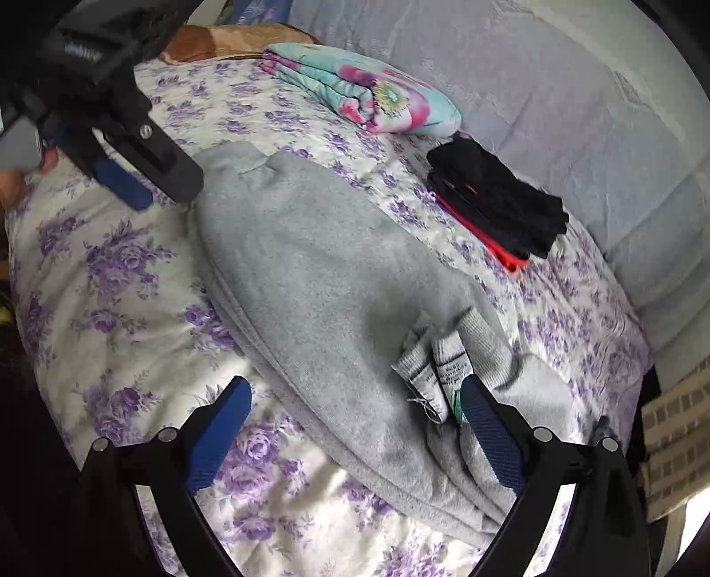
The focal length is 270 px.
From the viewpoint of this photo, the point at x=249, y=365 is 160 millimeters away.
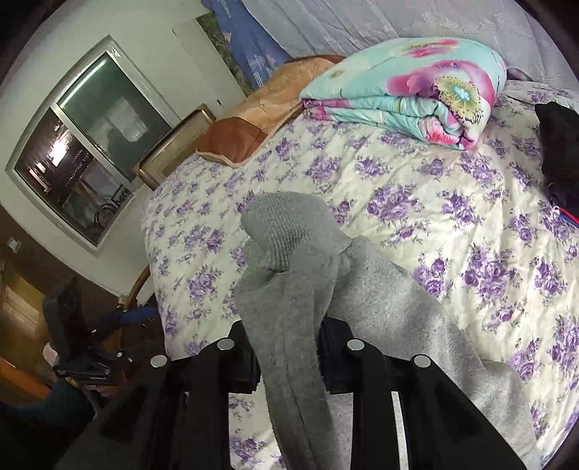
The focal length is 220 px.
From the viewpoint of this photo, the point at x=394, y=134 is 340 millimeters away.
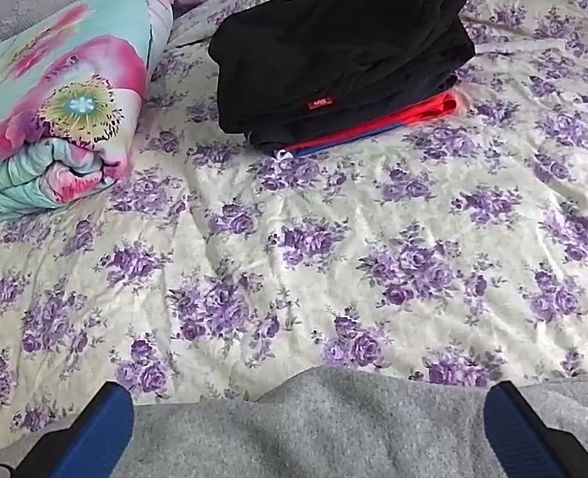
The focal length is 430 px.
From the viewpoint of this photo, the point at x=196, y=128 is 495 millimeters away.
